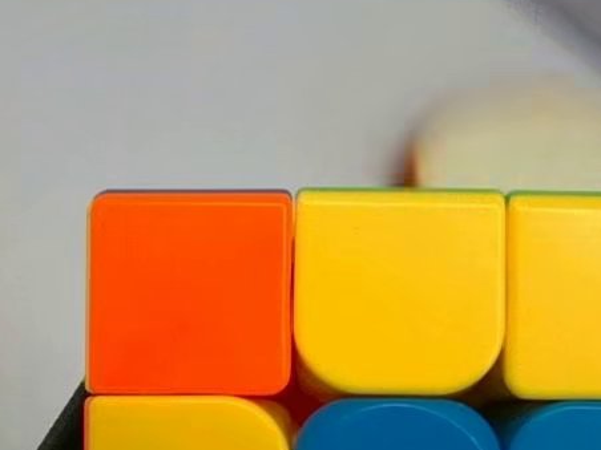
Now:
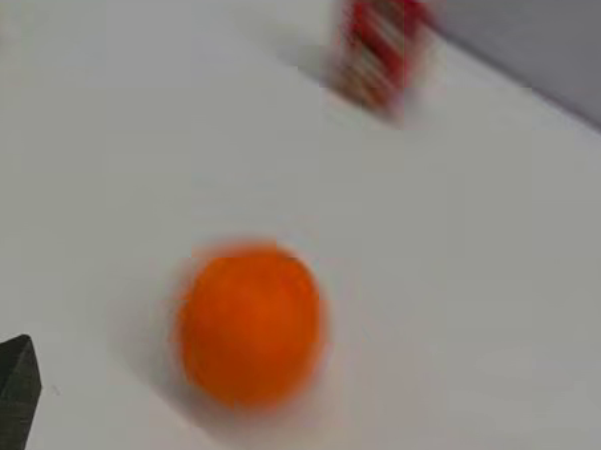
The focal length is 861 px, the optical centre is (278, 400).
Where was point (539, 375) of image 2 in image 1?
hidden
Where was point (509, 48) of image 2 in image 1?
out of view
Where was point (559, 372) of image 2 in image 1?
hidden
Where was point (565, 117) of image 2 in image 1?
out of view
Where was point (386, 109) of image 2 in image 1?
out of view
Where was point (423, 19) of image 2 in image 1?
out of view
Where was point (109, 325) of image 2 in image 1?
out of view
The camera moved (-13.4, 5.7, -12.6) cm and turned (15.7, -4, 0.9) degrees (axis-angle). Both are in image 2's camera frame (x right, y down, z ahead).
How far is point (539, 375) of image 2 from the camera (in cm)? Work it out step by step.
Same point in image 1: hidden, so can't triangulate
Depth ≈ 47.0 cm
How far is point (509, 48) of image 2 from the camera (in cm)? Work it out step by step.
Same point in image 1: out of view, so can't triangulate
Depth ≈ 59.5 cm
